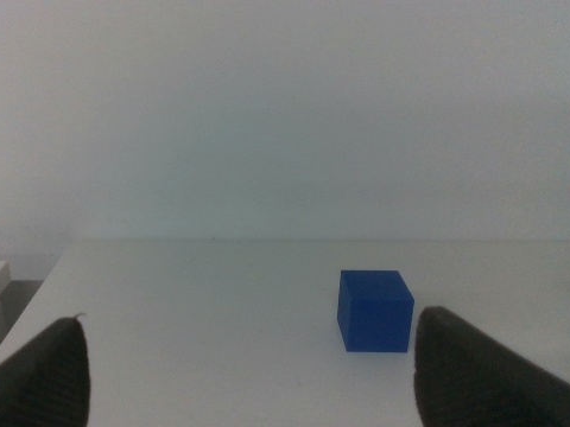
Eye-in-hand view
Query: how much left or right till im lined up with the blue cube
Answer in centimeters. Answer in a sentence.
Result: It comes to 11.0 centimeters right.
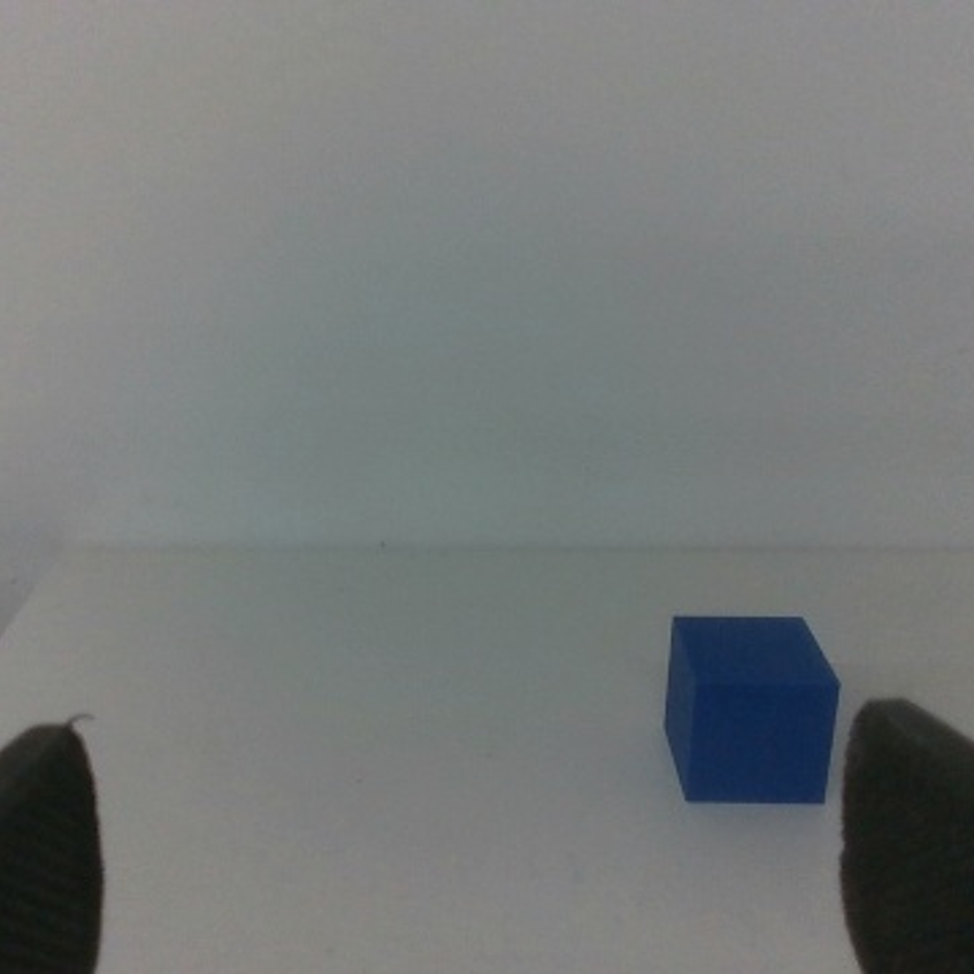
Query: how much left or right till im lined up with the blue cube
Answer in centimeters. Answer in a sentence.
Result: It comes to 11.0 centimeters right.
